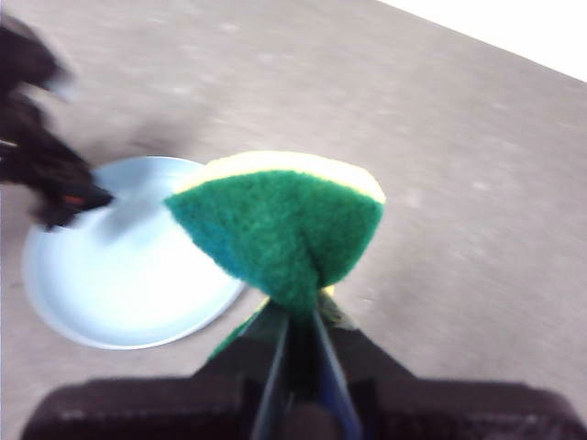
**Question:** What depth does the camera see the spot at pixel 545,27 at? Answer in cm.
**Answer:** I'd say 59.0 cm.

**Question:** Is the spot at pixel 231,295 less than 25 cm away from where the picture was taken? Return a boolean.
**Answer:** false

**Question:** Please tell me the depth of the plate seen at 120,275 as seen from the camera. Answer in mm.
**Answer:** It's about 387 mm away.

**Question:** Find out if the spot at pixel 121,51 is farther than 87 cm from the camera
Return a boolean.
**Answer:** false

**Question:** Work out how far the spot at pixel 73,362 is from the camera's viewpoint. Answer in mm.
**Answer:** 353 mm or so.

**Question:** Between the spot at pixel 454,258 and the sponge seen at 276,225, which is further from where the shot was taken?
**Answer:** My answer is the spot at pixel 454,258.

